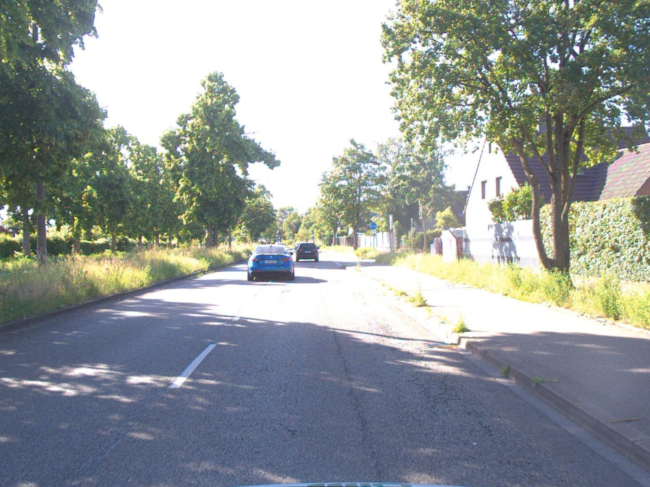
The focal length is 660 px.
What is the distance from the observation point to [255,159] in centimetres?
5100

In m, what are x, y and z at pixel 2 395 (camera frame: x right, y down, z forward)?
(-3.32, 1.49, 6.75)

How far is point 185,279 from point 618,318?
20.2 m

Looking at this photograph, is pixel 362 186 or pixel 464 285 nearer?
pixel 464 285

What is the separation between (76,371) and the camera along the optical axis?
7967 mm

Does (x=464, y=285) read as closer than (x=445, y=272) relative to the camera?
Yes

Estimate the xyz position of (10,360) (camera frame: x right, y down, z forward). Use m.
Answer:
(-4.23, 1.50, 8.84)

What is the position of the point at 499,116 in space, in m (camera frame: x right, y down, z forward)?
(4.16, -2.90, 15.64)

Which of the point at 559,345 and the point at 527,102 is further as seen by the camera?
the point at 527,102

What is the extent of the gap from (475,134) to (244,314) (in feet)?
30.6

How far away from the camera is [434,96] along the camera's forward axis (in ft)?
50.8

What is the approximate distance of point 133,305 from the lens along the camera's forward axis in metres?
16.4

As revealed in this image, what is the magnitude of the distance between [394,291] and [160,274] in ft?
30.9

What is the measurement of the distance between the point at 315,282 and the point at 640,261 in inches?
463

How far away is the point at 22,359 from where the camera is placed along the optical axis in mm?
8902

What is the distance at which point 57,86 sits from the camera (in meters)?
13.7

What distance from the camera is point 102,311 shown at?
15213 millimetres

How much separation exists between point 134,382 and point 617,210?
1511cm

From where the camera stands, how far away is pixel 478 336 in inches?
395

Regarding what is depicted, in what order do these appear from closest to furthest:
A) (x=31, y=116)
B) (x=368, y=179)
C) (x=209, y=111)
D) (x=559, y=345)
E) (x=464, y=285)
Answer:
(x=559, y=345)
(x=31, y=116)
(x=464, y=285)
(x=209, y=111)
(x=368, y=179)

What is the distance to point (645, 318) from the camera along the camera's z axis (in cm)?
983

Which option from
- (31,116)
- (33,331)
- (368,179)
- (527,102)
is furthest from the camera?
(368,179)

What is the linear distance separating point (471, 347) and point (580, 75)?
6405 millimetres
